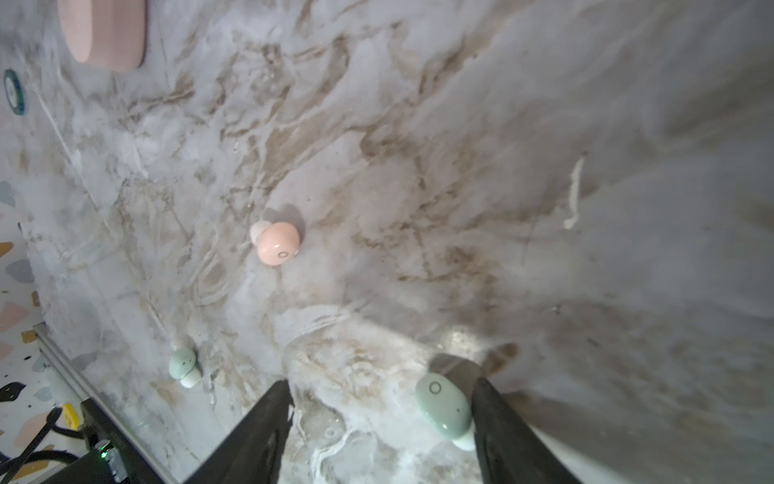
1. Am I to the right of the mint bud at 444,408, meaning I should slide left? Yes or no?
No.
